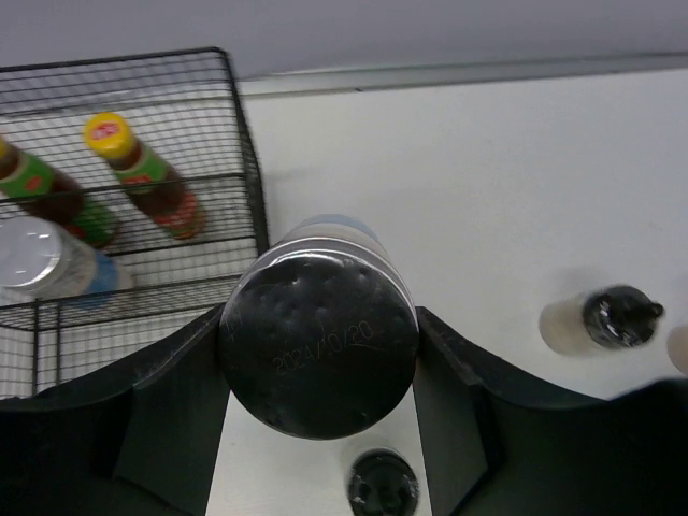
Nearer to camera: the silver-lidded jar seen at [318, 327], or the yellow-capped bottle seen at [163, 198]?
the silver-lidded jar
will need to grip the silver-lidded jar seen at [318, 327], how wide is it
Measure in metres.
approx. 0.058 m
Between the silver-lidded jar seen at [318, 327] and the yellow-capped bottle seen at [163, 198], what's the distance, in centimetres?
approx. 30.3 cm
